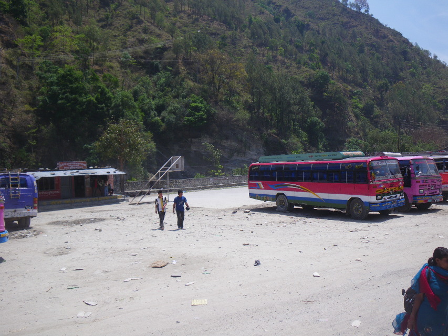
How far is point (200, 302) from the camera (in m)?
6.832
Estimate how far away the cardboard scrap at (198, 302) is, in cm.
685.0
